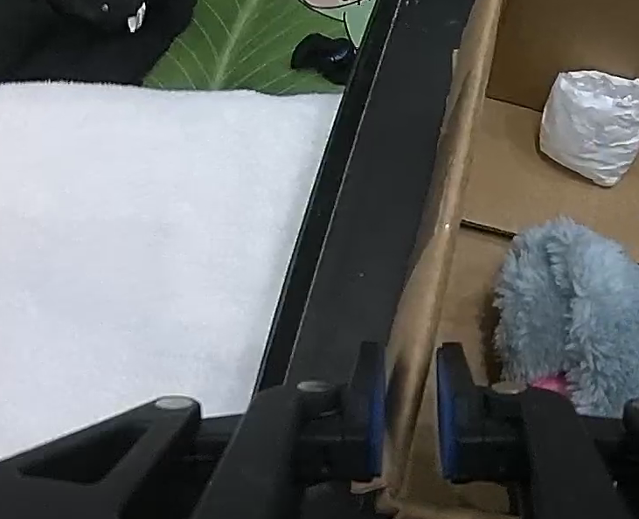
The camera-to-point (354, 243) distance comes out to 0.264 m.
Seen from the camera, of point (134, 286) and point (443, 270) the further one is point (134, 286).
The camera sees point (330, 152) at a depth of 0.257 m.
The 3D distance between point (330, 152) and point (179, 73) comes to 0.701 m.
